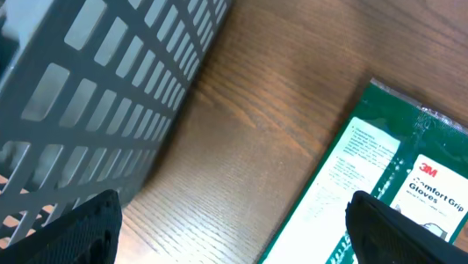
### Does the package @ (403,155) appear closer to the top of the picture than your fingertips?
Yes.

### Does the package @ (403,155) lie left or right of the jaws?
That's right.

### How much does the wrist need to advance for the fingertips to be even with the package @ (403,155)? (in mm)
The package @ (403,155): 159 millimetres.

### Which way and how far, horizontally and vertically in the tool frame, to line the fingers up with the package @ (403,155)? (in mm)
You'd move 170 millimetres right and 94 millimetres down.

